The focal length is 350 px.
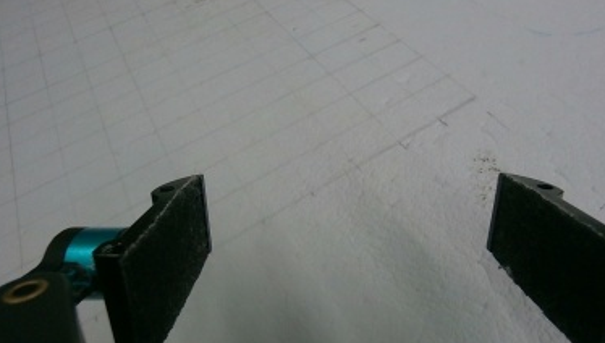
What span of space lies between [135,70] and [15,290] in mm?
188

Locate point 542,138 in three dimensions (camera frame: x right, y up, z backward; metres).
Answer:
(0.108, 0.015, -0.154)

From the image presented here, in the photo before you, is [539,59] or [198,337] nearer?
[198,337]

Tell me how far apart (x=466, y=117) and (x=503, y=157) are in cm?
2.7

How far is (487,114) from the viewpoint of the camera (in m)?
0.166

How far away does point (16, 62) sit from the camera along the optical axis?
24.1cm

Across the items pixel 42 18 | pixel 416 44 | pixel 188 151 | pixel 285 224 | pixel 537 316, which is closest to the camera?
pixel 537 316

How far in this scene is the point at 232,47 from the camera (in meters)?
0.221

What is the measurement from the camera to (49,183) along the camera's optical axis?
0.577ft

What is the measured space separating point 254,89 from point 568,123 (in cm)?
15.5

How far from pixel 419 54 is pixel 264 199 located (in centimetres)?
12.1

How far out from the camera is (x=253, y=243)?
144mm

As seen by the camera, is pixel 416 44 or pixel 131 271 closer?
pixel 131 271

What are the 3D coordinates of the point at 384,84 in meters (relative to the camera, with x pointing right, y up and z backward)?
(0.043, 0.046, -0.186)

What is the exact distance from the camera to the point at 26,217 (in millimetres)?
166

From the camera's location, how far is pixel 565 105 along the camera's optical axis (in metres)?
0.163

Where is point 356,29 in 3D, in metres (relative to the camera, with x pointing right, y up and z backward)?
(0.033, 0.086, -0.216)

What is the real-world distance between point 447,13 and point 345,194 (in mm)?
141

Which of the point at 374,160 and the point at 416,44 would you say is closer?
the point at 374,160

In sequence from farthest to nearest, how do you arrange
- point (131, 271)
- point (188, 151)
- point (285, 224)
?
point (188, 151) → point (285, 224) → point (131, 271)

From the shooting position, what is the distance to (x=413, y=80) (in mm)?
185

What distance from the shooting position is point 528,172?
0.146 m

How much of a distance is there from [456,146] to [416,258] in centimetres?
5.8
